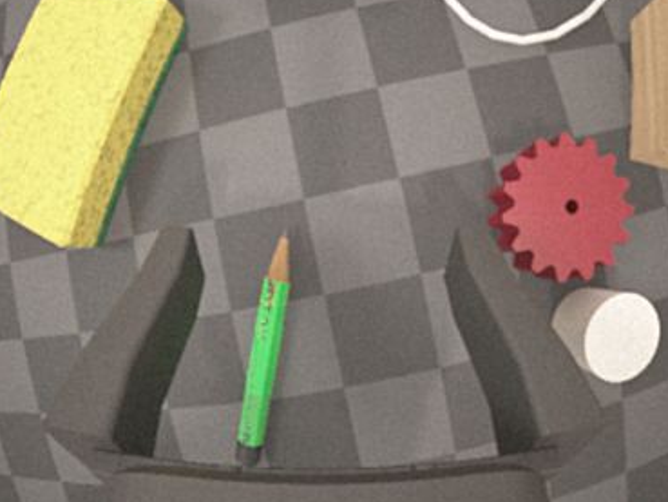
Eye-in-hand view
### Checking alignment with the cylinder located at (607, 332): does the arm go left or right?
For the cylinder located at (607, 332), it's right.

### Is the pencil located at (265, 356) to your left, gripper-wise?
Yes

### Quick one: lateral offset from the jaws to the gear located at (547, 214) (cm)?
Should be 7.6 cm to the right.

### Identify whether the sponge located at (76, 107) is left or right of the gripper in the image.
Left!

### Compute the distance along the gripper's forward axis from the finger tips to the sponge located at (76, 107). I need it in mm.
56 mm.

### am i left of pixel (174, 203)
No

